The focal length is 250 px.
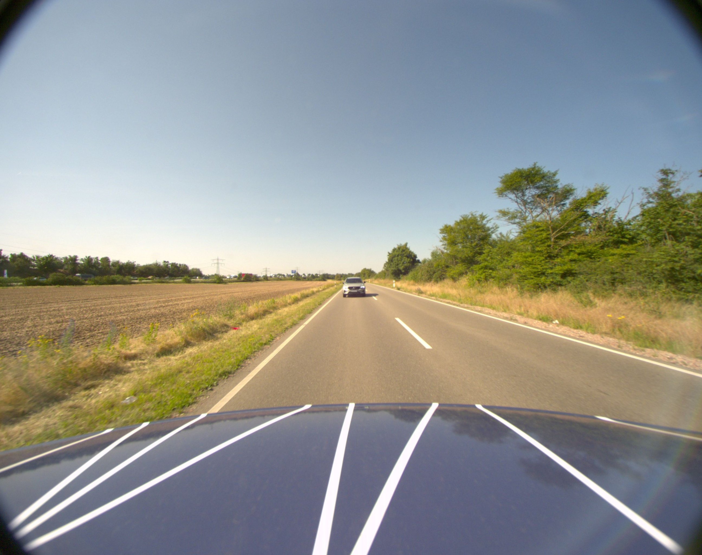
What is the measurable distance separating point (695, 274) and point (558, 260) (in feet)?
16.6

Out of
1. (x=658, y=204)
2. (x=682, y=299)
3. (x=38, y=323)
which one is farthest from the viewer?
(x=38, y=323)

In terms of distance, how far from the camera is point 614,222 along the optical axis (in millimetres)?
10615

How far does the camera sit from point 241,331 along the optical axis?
8.57 m

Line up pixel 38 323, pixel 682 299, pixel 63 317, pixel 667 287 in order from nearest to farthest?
pixel 682 299, pixel 667 287, pixel 38 323, pixel 63 317

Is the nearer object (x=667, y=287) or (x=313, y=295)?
(x=667, y=287)

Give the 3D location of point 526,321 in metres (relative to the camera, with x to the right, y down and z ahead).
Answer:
(6.17, 1.45, 8.75)

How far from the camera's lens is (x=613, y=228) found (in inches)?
389

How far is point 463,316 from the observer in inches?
384

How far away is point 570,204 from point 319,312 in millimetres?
13420

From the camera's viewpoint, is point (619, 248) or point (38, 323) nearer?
point (619, 248)

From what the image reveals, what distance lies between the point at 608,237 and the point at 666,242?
2204mm

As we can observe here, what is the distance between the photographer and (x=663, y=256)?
23.5ft

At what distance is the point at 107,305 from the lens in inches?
747

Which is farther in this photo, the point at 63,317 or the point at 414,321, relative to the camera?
the point at 63,317

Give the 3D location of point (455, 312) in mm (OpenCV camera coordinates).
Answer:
(4591, 1433, 11029)

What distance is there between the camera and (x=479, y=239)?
69.7 feet

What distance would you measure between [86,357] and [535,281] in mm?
15720

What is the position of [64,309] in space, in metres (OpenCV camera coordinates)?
(-19.53, 1.97, 16.70)

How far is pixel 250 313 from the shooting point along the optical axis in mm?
10685

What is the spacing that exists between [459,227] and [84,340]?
22559mm

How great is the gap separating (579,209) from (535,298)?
569cm

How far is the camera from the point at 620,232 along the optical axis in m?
10.3
